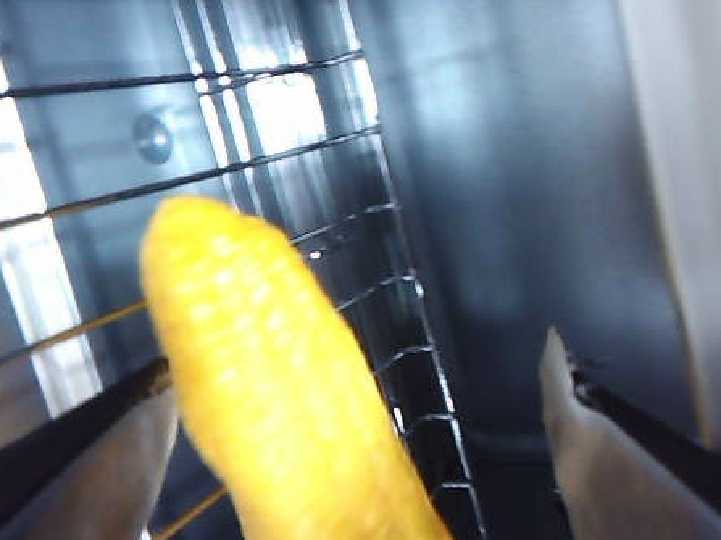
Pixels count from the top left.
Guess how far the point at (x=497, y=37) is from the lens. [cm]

27.0

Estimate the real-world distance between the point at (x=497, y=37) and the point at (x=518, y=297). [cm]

10.3

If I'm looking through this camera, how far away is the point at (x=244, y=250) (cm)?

13.9

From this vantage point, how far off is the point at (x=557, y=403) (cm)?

12.6

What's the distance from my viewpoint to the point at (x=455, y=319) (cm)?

31.0

